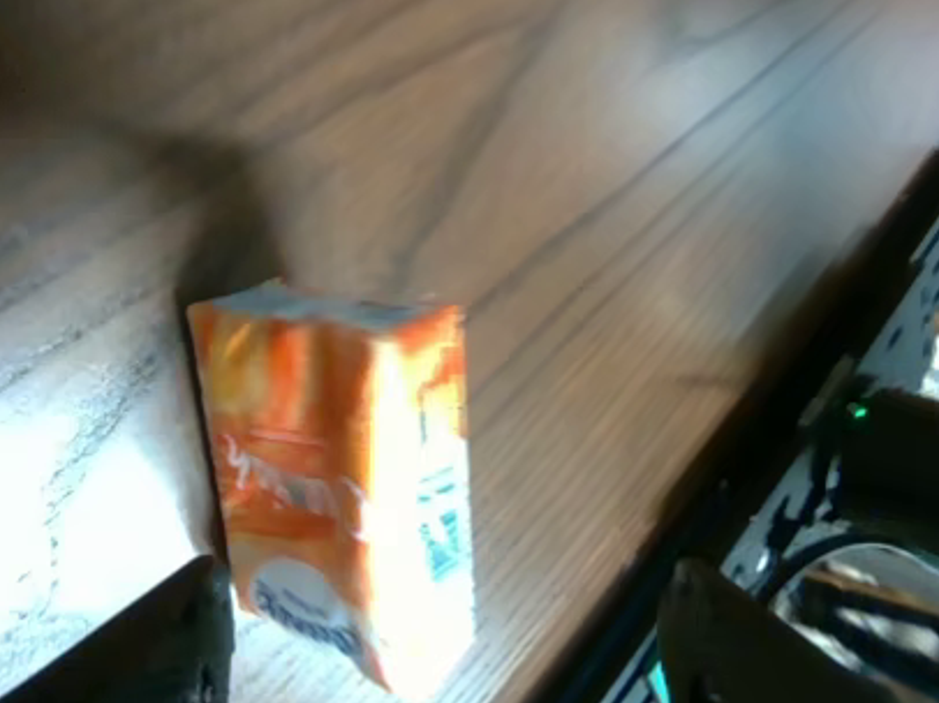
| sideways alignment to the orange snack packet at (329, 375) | Left by 1.8 centimetres. |
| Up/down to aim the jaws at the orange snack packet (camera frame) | Up. |
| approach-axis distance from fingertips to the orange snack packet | 4.0 centimetres. |
